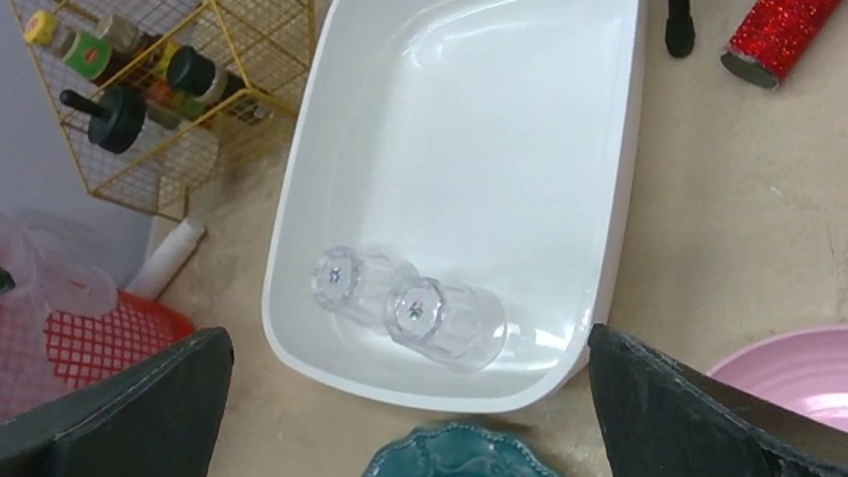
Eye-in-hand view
Prompt: Using clock directions with 12 straight ahead, is the pink plate at (x=837, y=375) nearer 3 o'clock or 9 o'clock for someone in front of the camera facing it?
Response: 9 o'clock

Prompt: To get the pink plate at (x=837, y=375) out of the picture by the longest sideways route, do I slide it right or left?
Response: left

